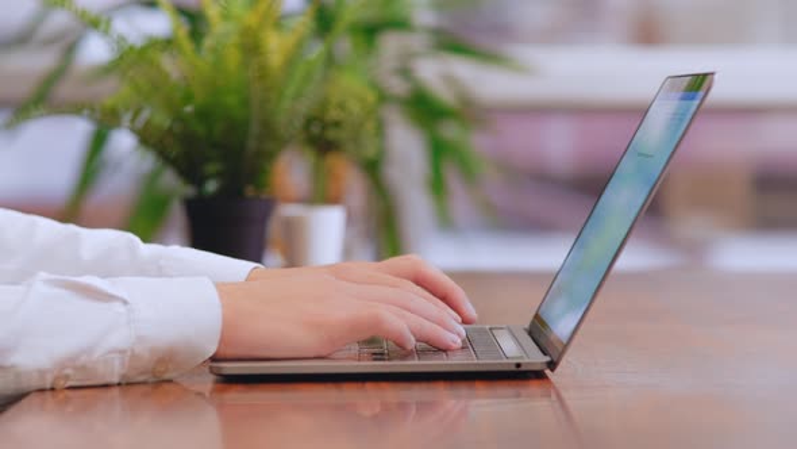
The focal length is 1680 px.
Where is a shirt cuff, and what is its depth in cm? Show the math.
Pixel: (170, 325)
Endpoints: (143, 380), (192, 277)
Apparent size = √((192 - 143)² + (380 - 277)²) = 114 px
Actual size ≈ 7.2 cm
Depth = focal length × actual size / apparent size = 1680 × 7.2 / 114 = 106.1 cm
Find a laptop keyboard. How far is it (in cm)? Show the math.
Pixel: (423, 350)
Endpoints: (330, 356), (499, 346)
Apparent size = √((499 - 330)² + (356 - 346)²) = 169 px
Actual size ≈ 11.2 cm
Depth = focal length × actual size / apparent size = 1680 × 11.2 / 169 = 111.3 cm
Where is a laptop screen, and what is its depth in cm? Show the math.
Pixel: (616, 213)
Endpoints: (543, 348), (695, 75)
Apparent size = √((695 - 543)² + (348 - 75)²) = 312 px
Actual size ≈ 20.2 cm
Depth = focal length × actual size / apparent size = 1680 × 20.2 / 312 = 108.8 cm
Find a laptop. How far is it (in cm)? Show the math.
Pixel: (563, 284)
Endpoints: (215, 373), (709, 89)
Apparent size = √((709 - 215)² + (373 - 89)²) = 570 px
Actual size ≈ 36.8 cm
Depth = focal length × actual size / apparent size = 1680 × 36.8 / 570 = 108.5 cm
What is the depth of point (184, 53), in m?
1.68
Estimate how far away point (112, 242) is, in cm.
130.7
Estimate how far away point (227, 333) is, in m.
1.07
